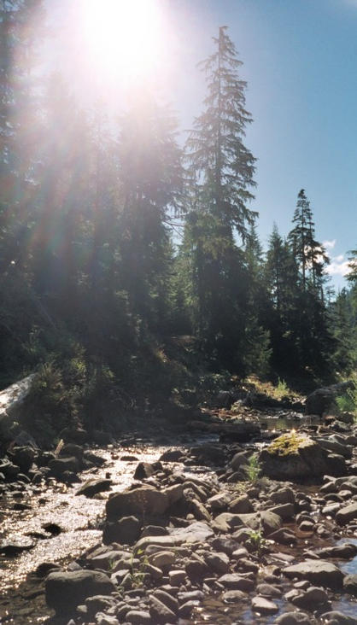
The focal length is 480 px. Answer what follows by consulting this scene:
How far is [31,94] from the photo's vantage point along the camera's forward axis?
21641 mm

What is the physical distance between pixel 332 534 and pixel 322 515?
785 millimetres

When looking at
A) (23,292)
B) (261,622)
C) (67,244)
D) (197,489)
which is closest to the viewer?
(261,622)

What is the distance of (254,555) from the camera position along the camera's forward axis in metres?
5.36

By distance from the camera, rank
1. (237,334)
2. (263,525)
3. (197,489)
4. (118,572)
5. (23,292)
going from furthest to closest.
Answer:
(237,334)
(23,292)
(197,489)
(263,525)
(118,572)

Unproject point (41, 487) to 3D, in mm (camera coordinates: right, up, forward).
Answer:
(-2349, -3007, 8141)

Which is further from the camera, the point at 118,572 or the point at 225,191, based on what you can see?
the point at 225,191

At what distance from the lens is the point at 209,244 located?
26.3 metres

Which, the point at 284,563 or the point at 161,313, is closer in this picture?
the point at 284,563

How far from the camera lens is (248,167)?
29.8 m

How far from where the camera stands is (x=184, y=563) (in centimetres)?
502

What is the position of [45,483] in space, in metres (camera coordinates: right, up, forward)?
(-2.36, -3.04, 8.45)

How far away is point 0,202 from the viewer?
18.8 metres

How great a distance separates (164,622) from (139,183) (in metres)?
24.6

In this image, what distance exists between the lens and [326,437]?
11734 millimetres

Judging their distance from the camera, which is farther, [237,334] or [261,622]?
[237,334]

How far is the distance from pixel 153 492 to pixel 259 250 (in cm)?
5007

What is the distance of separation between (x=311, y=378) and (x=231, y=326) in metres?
10.3

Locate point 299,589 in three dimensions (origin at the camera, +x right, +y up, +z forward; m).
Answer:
(1.13, -2.59, 4.44)

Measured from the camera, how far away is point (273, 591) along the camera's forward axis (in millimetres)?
4449

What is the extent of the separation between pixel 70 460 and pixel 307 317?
29.1 metres

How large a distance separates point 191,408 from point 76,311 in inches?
298

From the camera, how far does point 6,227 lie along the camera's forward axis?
19562mm
